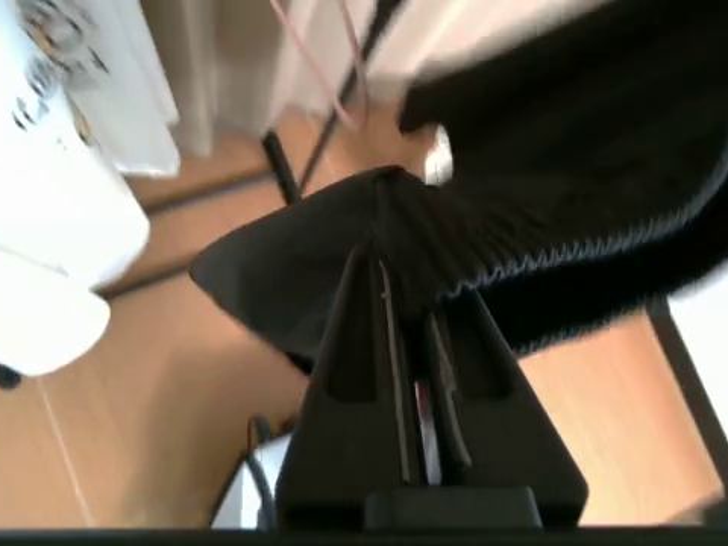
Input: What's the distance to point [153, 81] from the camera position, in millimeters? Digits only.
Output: 771
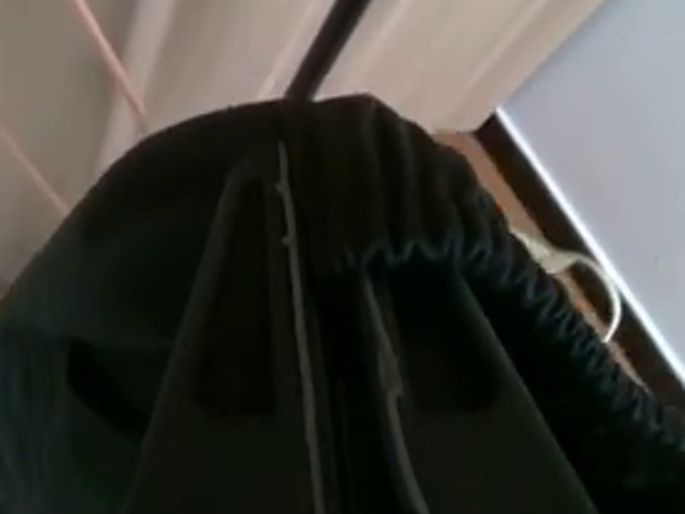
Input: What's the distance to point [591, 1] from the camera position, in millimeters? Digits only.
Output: 1442
